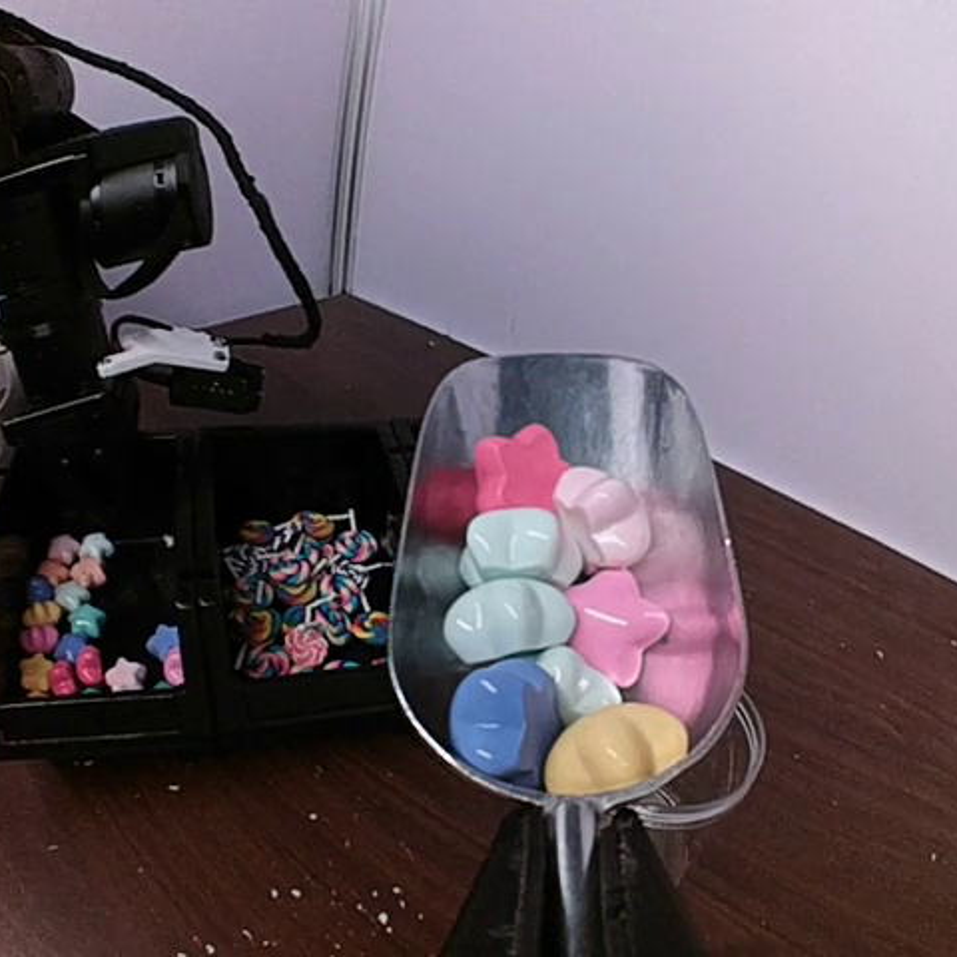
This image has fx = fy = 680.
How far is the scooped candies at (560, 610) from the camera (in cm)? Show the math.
Real size ≈ 3.8 cm
Edge pixels: (447, 610), (664, 610)
Size in the image = 664 - 447 = 217 px
Depth = focal length · real size / size in the image = 680 · 3.8 / 217 = 11.9 cm
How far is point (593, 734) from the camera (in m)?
0.096
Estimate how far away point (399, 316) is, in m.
0.838
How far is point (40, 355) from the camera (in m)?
0.271
